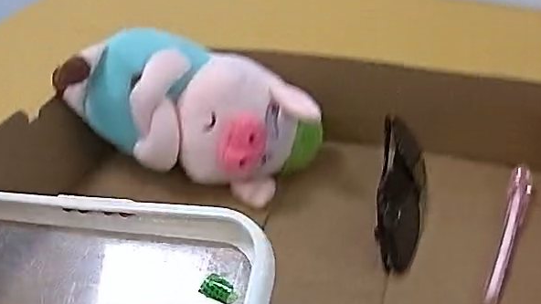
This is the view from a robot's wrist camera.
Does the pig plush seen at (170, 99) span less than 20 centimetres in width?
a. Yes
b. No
a.
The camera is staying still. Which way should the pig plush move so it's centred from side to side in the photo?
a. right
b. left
a.
